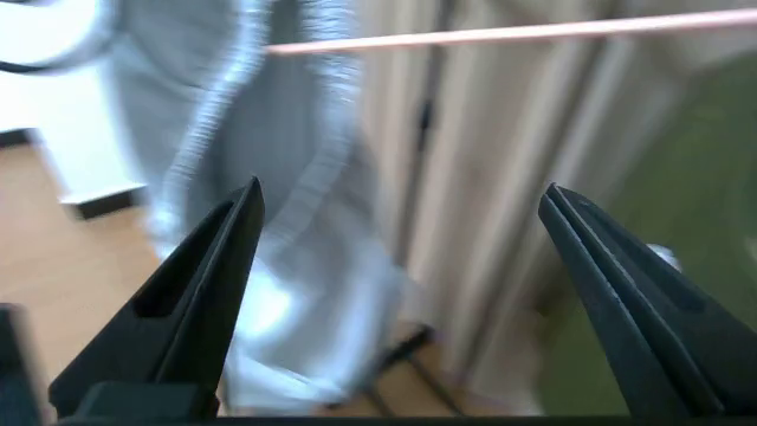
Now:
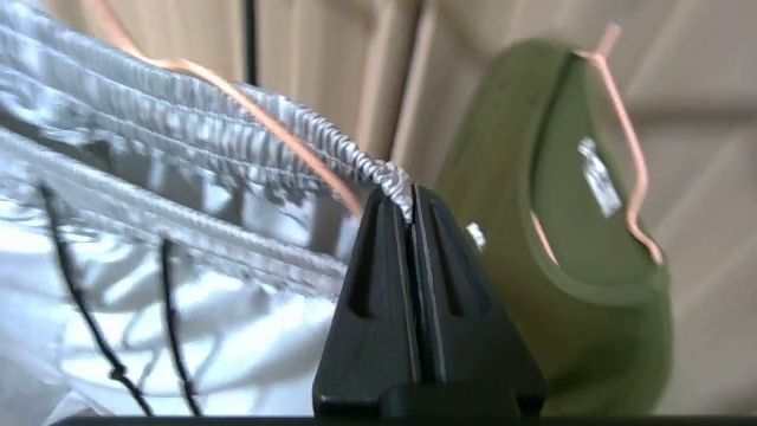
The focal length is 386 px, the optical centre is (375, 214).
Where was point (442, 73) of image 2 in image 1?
[633, 91]
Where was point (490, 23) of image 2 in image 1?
[703, 38]
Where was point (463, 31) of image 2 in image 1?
[666, 47]
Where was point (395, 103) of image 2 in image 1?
[571, 119]
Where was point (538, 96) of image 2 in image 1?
out of view
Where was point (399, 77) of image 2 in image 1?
[579, 93]
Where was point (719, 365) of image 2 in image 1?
out of view
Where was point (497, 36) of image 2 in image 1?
[709, 51]
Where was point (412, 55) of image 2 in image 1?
[600, 71]
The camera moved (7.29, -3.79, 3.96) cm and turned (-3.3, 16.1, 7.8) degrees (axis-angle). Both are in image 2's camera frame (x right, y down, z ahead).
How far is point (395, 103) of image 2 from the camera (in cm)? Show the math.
Match in image 1: (571, 119)
Lens distortion: small
With the camera's turn undone = (571, 119) rotated by (3.3, -16.1, -7.8) degrees = (437, 88)
Shift in x = 437 − 395 = 42 px
Pixels from centre = 437 − 375 = 62 px
Depth = (focal length × move right − pixels from centre × move ahead) / shift = (386 × 7.29 − 62 × 3.96) / 42 = (2813.94 − 245.52) / 42 = 2568.42 / 42 = 61.2 cm
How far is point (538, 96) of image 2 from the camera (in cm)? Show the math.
Match in image 1: out of view, so can't triangulate
Depth ≈ 35.7 cm
